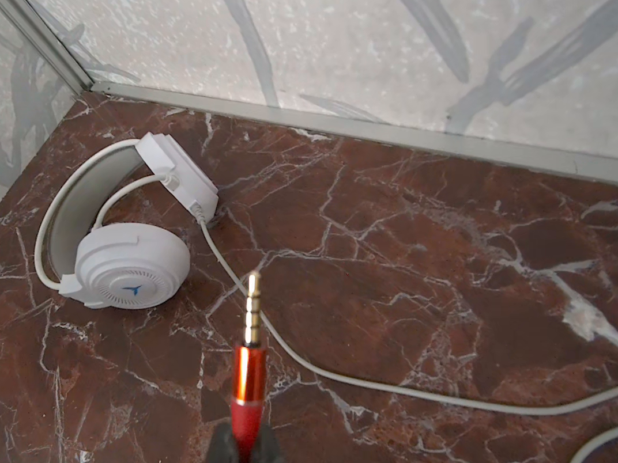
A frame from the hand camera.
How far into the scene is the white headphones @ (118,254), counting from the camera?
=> 29.0 cm.
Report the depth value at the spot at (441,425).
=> 28.0 cm.
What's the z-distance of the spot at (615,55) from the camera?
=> 29.6 cm.
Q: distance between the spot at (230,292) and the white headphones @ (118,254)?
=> 10.9 cm.
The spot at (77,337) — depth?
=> 37.1 cm.
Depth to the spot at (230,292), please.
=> 35.7 cm.
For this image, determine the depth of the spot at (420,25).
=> 32.5 cm.
